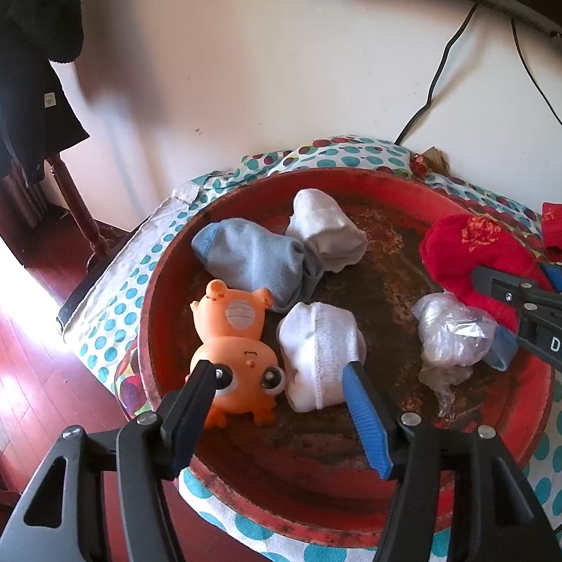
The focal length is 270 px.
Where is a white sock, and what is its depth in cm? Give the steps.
Position in the image: (321, 339)
Edges: (315, 302), (331, 404)
Span in the image = √((331 − 315)² + (404 − 302)²) = 103 px
Actual span ≈ 5.8 cm
Depth = focal length × actual span ÷ span in the image = 270 × 5.8 ÷ 103 = 15.2 cm
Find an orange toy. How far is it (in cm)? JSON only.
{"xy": [249, 374], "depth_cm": 13.5}
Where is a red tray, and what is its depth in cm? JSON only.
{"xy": [299, 477], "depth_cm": 13.1}
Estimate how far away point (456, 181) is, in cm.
33.8
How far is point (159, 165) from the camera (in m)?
0.69
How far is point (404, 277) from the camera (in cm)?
22.2
